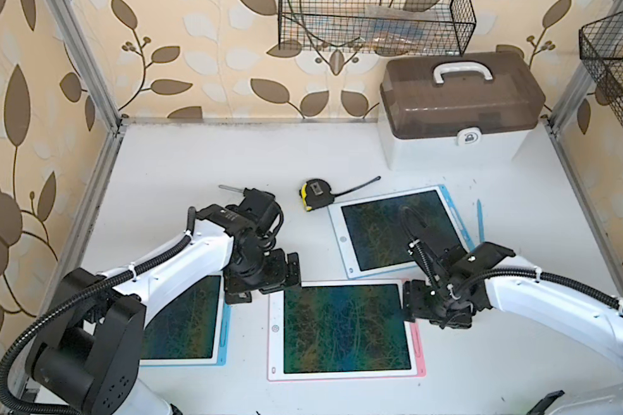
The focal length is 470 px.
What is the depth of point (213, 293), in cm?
93.1
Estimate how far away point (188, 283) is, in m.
0.567
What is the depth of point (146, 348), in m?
0.870
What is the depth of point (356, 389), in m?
0.840
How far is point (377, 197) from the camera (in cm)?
108.2
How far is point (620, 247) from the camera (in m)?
1.031
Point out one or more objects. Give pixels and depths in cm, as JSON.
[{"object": "black yellow tape measure", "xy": [314, 194], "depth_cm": 104.7}, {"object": "brown lid storage box", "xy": [437, 117], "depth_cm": 108.8}]
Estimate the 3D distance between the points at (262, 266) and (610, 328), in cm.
47.5
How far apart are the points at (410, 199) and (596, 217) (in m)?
0.452
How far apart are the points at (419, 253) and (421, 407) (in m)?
0.316
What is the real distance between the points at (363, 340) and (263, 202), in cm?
35.0
